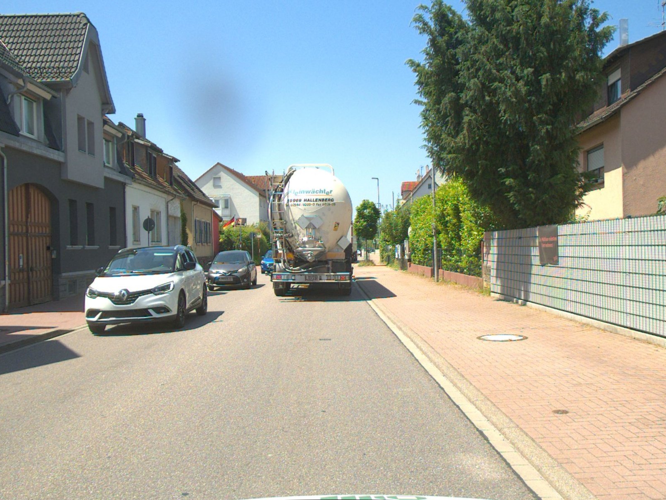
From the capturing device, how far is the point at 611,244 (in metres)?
11.1

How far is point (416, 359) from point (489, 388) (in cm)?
214

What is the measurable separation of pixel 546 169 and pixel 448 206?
31.9 ft

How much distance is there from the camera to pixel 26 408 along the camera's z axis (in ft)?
21.9

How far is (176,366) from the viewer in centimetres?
878

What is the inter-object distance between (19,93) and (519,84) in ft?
44.8

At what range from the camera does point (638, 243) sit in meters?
10.1

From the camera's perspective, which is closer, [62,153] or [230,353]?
[230,353]

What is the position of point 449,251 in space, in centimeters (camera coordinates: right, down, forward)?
(458, 7, 2641)

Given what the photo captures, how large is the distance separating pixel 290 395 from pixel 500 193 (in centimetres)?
1031

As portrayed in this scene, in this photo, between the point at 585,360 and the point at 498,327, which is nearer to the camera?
the point at 585,360

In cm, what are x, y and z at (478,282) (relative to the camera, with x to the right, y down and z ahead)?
(445, 96, 2058)

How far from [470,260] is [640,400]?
16192 mm

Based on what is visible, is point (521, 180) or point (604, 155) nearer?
point (521, 180)

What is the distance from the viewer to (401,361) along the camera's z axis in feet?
29.9

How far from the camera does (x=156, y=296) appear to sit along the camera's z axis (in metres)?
13.1

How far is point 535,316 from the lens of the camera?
43.6 feet

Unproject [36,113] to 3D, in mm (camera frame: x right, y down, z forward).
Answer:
(-9184, -4020, 20849)

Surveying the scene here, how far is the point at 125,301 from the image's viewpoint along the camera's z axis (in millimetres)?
13023

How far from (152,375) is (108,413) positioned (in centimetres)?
185

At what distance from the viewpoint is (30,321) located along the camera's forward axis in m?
16.1

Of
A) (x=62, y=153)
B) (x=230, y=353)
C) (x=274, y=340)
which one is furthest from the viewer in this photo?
(x=62, y=153)

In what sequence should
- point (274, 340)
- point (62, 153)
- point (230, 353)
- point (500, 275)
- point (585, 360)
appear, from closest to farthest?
point (585, 360) < point (230, 353) < point (274, 340) < point (500, 275) < point (62, 153)
